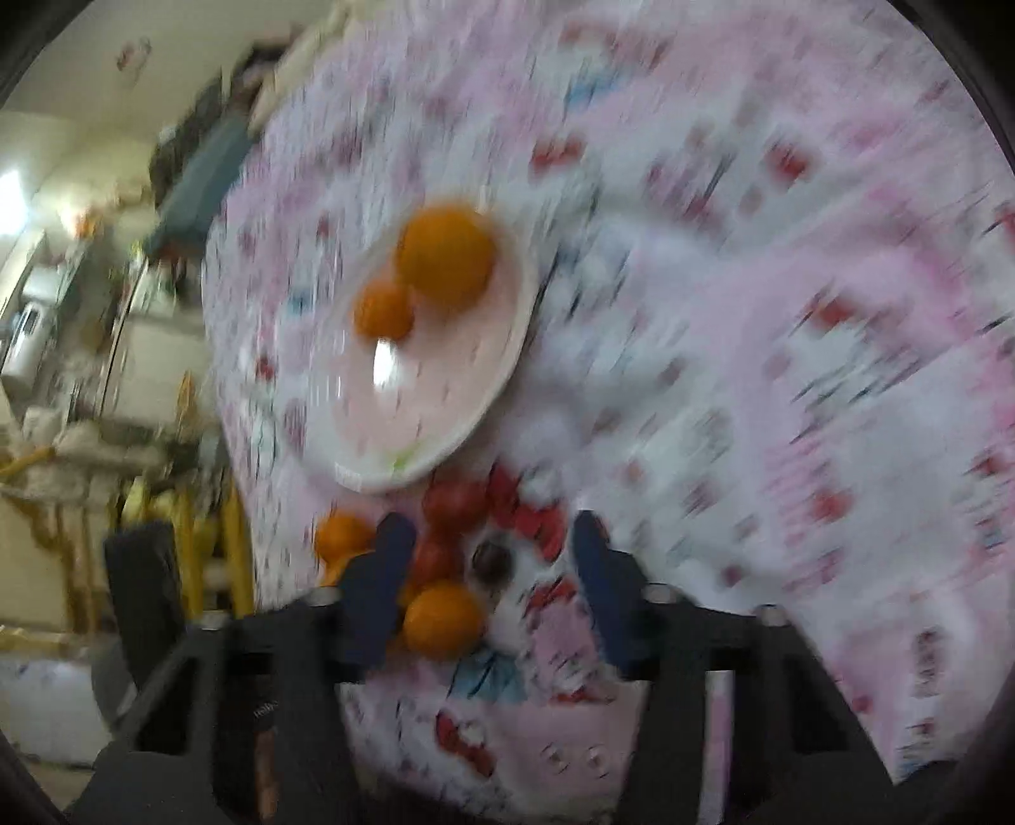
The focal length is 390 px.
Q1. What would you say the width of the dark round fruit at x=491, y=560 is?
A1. Just about 2.2 cm.

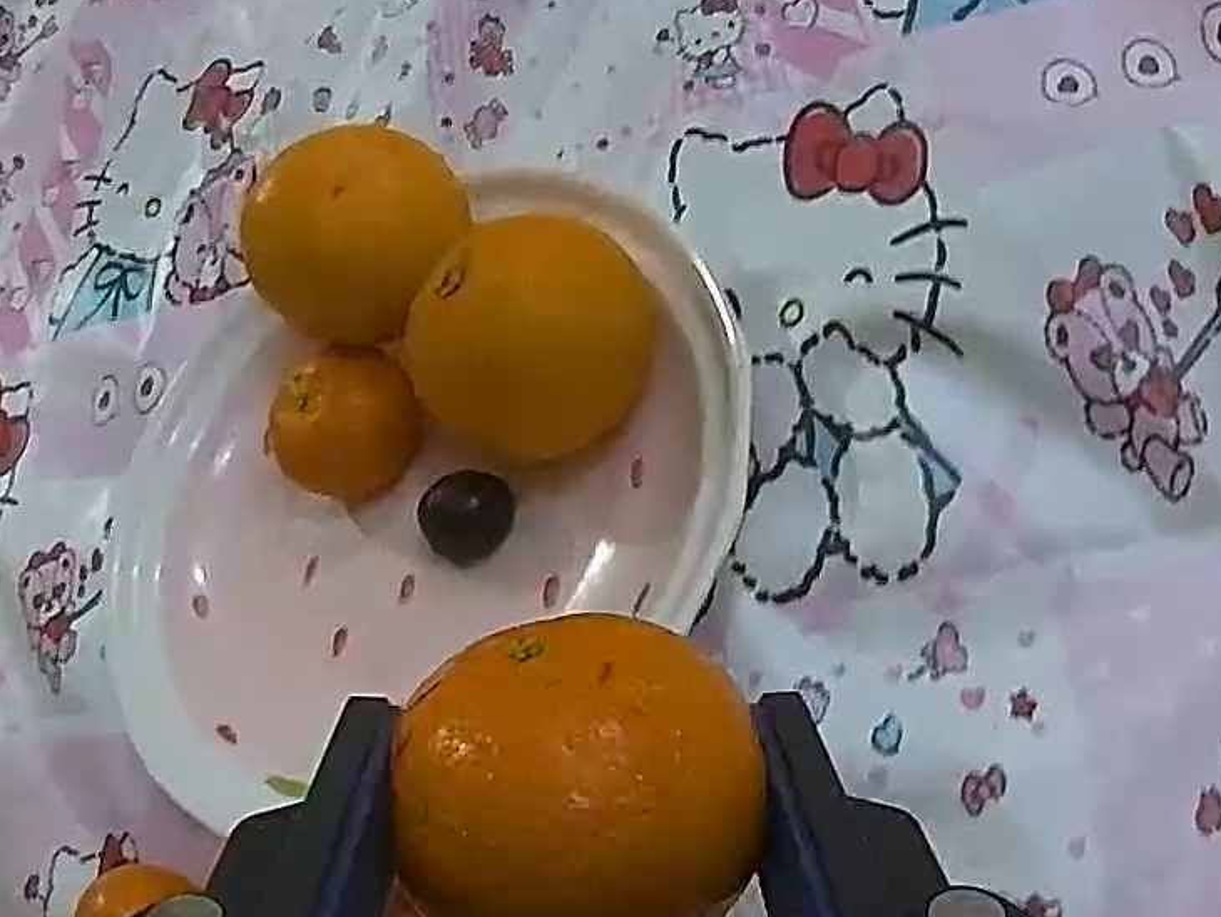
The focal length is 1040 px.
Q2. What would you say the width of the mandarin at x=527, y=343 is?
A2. Just about 5.7 cm.

